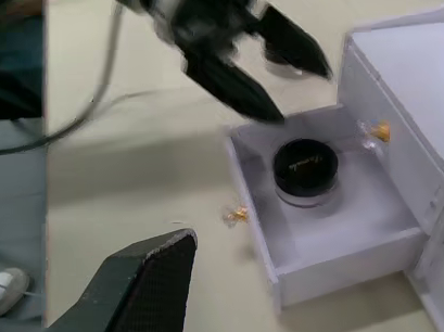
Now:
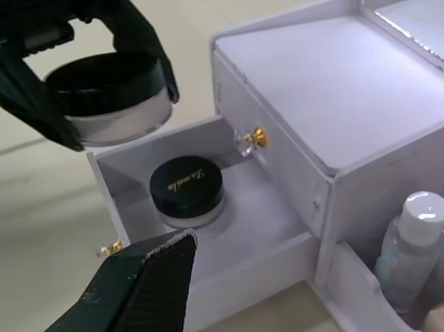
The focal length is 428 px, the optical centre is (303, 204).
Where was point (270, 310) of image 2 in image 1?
[367, 293]
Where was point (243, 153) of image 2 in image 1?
[365, 145]
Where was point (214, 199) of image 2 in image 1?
[328, 182]
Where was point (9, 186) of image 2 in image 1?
[149, 145]
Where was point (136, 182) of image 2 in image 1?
[258, 157]
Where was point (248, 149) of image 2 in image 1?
[370, 142]
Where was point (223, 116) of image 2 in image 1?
[344, 106]
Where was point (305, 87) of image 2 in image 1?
[435, 90]
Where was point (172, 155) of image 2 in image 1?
[293, 136]
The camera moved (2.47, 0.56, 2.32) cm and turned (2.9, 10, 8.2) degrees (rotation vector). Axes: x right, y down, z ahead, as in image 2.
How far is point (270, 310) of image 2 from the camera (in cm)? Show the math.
In image 1: (367, 293)
Lens distortion: small
With the camera's turn undone = (367, 293) rotated by (-2.9, -10, -8.2) degrees = (306, 310)
Disparity in x = 306 − 270 = 36 px
Pixels from centre = 306 − 303 = 3 px
Depth = (focal length × move right − pixels from centre × move ahead) ÷ disparity = (428 × 2.47 − 3 × 2.32) ÷ 36 = (1057.16 − 6.96) ÷ 36 = 1050.2 ÷ 36 = 29.2 cm
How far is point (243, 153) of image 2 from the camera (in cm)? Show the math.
In image 1: (365, 145)
Lens distortion: small
With the camera's turn undone = (365, 145) rotated by (-2.9, -10, -8.2) degrees = (283, 165)
Disparity in x = 283 − 243 = 40 px
Pixels from centre = 283 − 303 = -20 px
Depth = (focal length × move right − pixels from centre × move ahead) ÷ disparity = (428 × 2.47 − (-20) × 2.32) ÷ 40 = (1057.16 − (-46.4)) ÷ 40 = 1103.56 ÷ 40 = 27.6 cm
